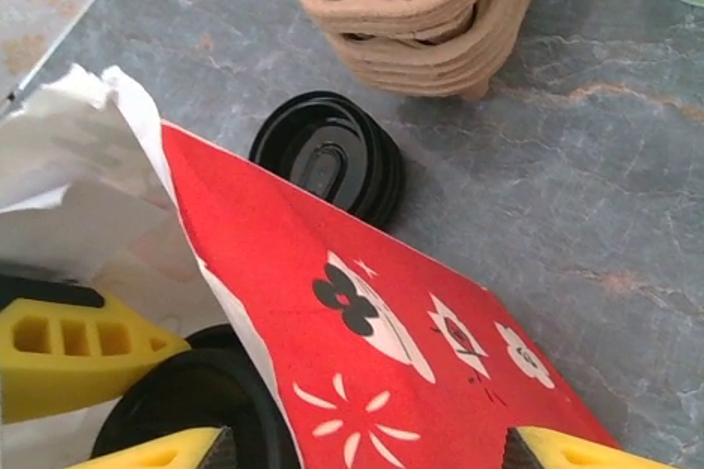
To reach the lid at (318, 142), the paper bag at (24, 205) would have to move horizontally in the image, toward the right.
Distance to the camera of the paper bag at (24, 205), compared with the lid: closer.
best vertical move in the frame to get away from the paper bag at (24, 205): down
